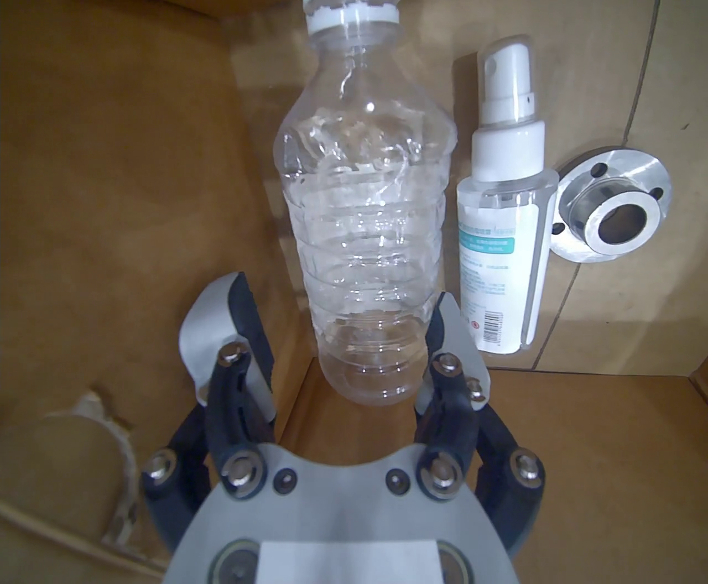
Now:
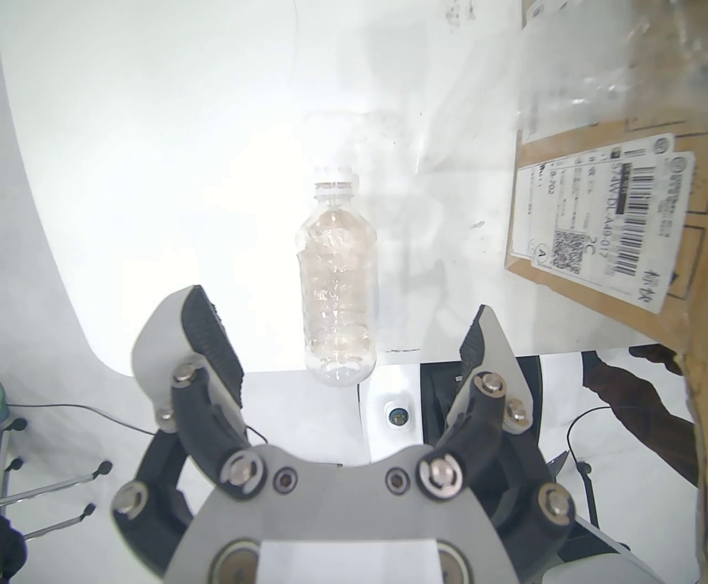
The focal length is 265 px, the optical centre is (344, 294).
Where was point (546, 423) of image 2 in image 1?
hidden
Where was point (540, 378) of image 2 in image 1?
hidden
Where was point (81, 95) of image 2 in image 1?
out of view
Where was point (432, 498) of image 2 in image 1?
on the gripper
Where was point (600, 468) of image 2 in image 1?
hidden
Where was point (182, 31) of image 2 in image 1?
out of view
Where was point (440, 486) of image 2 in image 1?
on the gripper
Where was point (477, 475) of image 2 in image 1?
on the gripper
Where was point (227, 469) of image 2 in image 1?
on the gripper
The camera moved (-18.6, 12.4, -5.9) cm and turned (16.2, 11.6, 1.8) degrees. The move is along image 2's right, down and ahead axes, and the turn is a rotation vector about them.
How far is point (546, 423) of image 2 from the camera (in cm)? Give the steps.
In image 1: hidden, so can't triangulate
Estimated depth ≈ 66.4 cm
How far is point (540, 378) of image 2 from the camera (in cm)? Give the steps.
In image 1: hidden, so can't triangulate
Estimated depth ≈ 62.4 cm
